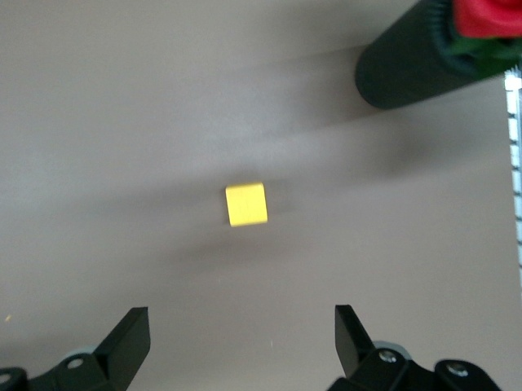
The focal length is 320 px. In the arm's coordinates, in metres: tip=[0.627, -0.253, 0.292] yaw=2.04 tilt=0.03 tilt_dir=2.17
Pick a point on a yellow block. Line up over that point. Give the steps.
Yellow block: at (245, 199)
Going straight down, the gripper lands at: (246, 221)
Offset right in the image ≈ 0.000 m
Offset up in the image ≈ 0.028 m
Image right, in the arm's axes = (cos(yaw), sin(yaw)) = (cos(2.04), sin(2.04)) = (-0.452, 0.892)
Image up, in the arm's axes = (-sin(yaw), cos(yaw)) = (-0.892, -0.452)
Move = offset right × image right + offset up × image up = 0.000 × (-0.452, 0.892) + 0.028 × (-0.892, -0.452) = (-0.025, -0.013) m
New position = tip + move = (0.627, -0.253) + (-0.025, -0.013) = (0.602, -0.266) m
Distance to move = √((-0.025)² + (-0.013)²) = 0.028 m
Lined up before the move (within 0.02 m)? 0.028 ≥ 0.02, so no
